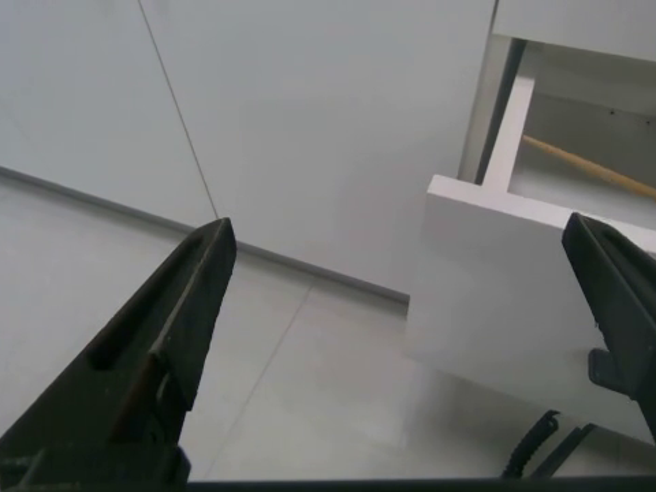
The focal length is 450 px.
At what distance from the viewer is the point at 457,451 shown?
0.639 m

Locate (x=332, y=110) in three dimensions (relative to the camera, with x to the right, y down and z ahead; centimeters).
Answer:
(0.5, -15.8, 51.8)

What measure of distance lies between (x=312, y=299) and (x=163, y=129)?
376mm

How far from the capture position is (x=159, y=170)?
74.2 cm

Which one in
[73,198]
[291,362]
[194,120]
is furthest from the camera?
[73,198]

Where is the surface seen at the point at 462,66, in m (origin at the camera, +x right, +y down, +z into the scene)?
(0.129, -0.174, 0.420)

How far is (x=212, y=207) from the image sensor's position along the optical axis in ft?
2.480

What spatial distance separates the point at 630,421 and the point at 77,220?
1.032 metres

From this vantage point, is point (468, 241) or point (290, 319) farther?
point (290, 319)

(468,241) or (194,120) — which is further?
(194,120)

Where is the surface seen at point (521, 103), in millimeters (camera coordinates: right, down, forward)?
(174, -129, 387)

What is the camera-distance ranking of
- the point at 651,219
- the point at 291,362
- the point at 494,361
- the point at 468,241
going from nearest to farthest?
the point at 468,241
the point at 494,361
the point at 651,219
the point at 291,362

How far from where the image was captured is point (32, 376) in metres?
0.775

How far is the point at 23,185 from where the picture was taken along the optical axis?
1061 millimetres

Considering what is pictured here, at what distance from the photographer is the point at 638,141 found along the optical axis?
543 millimetres

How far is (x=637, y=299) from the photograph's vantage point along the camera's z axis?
0.089 meters

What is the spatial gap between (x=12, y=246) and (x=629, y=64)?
1.133 m

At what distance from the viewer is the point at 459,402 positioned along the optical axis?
68.3cm

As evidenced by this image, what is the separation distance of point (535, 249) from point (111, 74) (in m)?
0.607

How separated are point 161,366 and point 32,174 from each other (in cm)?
102.0

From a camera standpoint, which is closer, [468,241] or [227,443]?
[468,241]

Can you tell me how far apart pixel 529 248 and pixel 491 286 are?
0.045 m

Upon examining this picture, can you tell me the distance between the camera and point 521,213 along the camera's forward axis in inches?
9.22
